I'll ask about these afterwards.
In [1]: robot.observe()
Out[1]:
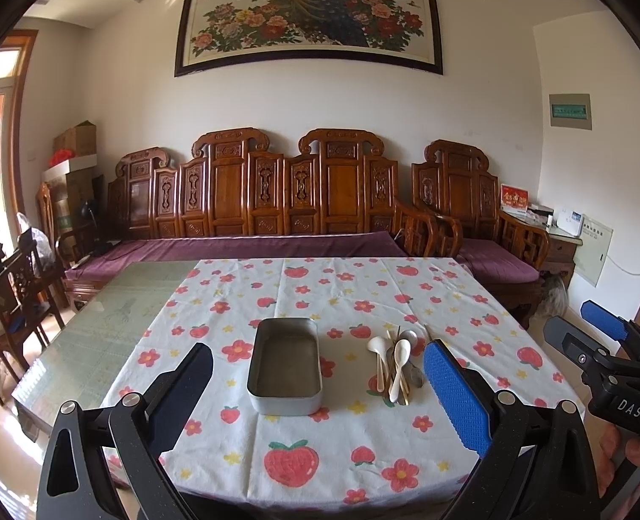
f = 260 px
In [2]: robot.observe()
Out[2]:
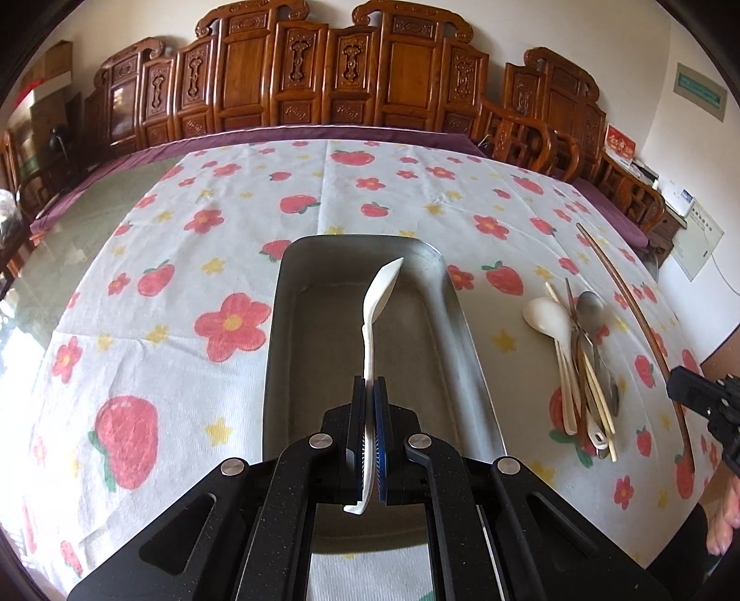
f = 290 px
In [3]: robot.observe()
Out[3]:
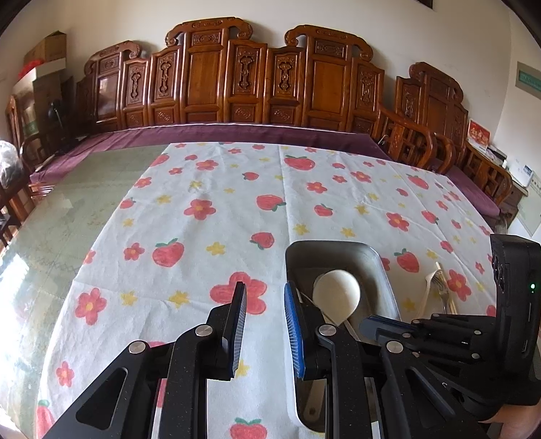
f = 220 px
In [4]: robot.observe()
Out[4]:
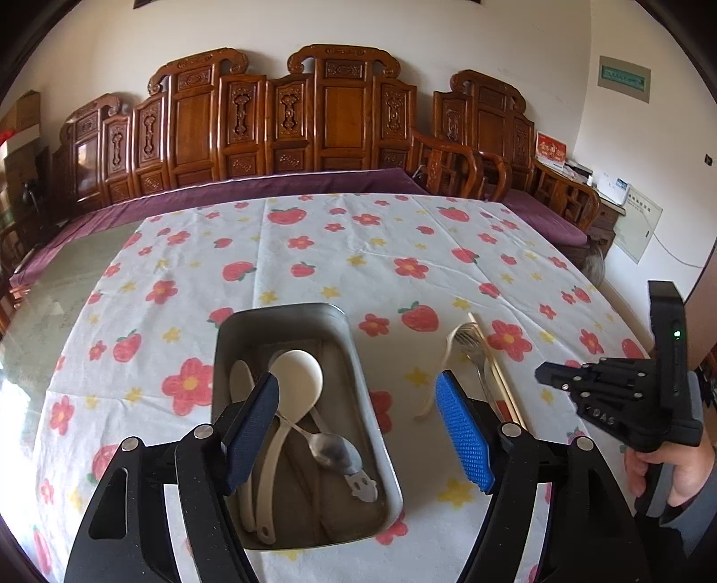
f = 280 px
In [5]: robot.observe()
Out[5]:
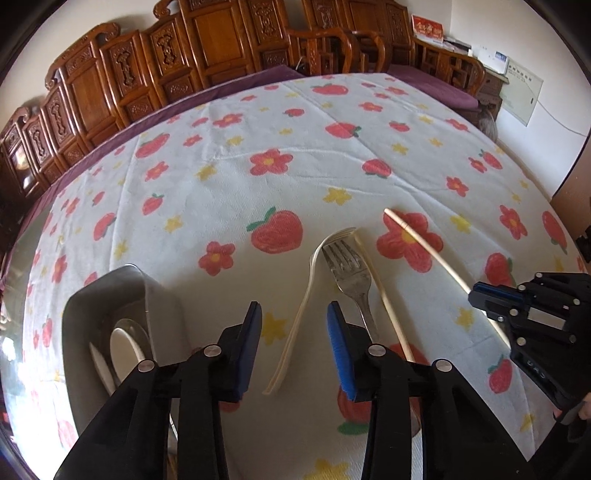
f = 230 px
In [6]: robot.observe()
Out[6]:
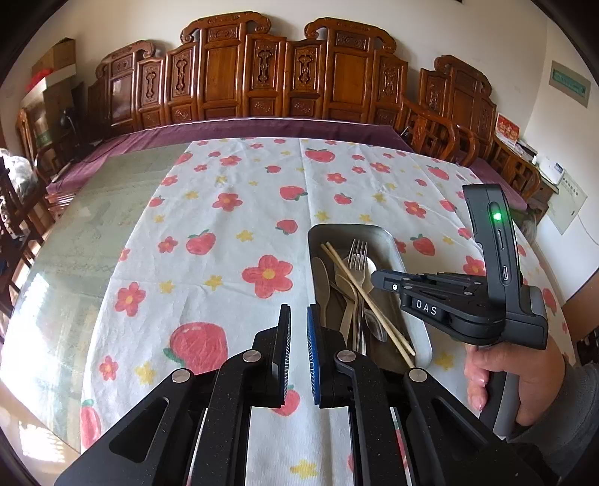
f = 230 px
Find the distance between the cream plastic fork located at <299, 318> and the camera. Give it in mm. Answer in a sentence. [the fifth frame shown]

From the lens, the cream plastic fork located at <299, 318> is about 166 millimetres away.

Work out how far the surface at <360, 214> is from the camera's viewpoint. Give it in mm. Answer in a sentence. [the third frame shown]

Seen from the camera, the surface at <360, 214> lies at a depth of 402 millimetres.

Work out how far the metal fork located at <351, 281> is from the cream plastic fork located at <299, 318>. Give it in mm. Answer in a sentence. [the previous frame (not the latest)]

The segment joining the metal fork located at <351, 281> and the cream plastic fork located at <299, 318> has a length of 47 millimetres.

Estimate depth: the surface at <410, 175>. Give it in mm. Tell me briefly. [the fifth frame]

The surface at <410, 175> sits 236 millimetres from the camera.

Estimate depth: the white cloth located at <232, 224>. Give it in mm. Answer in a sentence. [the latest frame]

From the lens, the white cloth located at <232, 224> is about 370 millimetres away.

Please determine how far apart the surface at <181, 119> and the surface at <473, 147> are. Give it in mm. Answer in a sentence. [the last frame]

The straight-line distance between the surface at <181, 119> and the surface at <473, 147> is 1501 millimetres.

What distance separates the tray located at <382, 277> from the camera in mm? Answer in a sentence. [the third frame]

From the lens, the tray located at <382, 277> is about 233 millimetres away.

